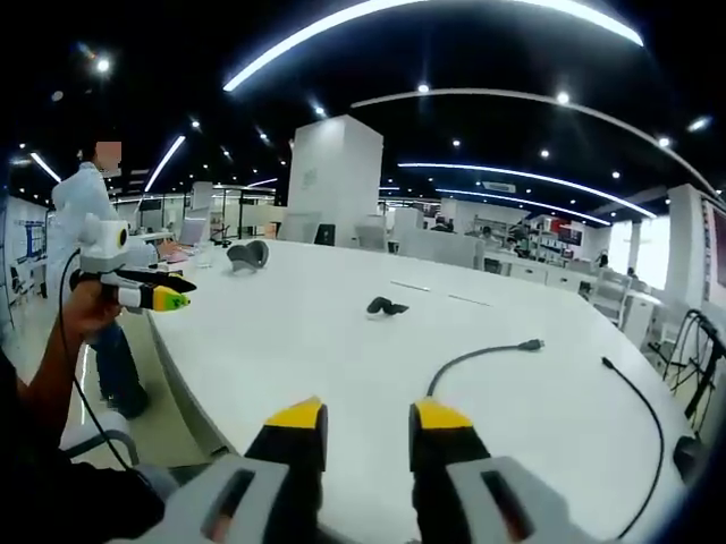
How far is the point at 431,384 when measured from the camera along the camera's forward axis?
0.237m

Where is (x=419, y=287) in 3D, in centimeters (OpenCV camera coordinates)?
(15.0, -0.5, 65.5)

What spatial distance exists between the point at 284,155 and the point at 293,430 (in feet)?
18.565

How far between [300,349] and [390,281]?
0.448 metres

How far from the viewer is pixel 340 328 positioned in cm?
37.2

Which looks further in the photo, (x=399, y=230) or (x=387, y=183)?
(x=387, y=183)

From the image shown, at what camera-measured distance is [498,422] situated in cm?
17.7

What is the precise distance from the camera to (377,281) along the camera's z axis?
2.265 ft

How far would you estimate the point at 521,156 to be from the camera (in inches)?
134.24

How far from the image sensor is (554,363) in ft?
0.888

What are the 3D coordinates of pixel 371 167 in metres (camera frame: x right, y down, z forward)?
(0.102, -1.914, 3.406)

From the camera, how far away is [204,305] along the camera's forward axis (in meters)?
0.399

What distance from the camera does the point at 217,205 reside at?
599.1 cm

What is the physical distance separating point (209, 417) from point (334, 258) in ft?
2.962

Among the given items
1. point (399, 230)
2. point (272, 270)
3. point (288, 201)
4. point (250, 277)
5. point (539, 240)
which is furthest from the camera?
point (539, 240)

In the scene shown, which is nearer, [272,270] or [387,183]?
[272,270]

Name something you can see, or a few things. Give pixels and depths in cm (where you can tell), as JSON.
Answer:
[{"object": "charging cable", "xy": [531, 346]}, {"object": "small black Velcro strap", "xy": [386, 305], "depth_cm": 42.7}]

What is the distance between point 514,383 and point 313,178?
3487 mm
